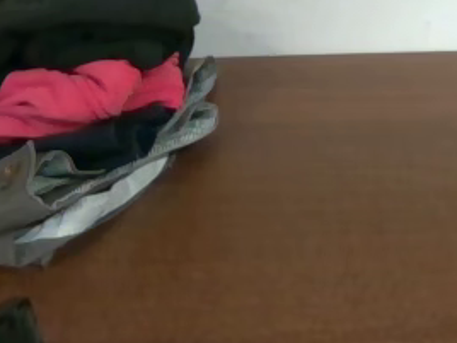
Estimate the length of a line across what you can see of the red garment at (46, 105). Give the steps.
True size ~ 4.4 cm
Endpoints: (40, 69), (52, 134)
Size in pixels = sqrt((52 - 40)**2 + (134 - 69)**2) = 66 px
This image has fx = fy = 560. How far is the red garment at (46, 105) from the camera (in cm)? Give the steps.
Depth = focal length * true size / size in pixels = 560 * 4.4 / 66 = 37.3 cm
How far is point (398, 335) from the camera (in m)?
0.30
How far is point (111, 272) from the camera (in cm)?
34.4
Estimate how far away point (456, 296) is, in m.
0.32
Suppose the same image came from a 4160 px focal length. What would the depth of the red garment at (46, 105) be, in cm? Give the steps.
Depth = focal length * true size / size in pixels = 4160 * 4.4 / 66 = 277.3 cm
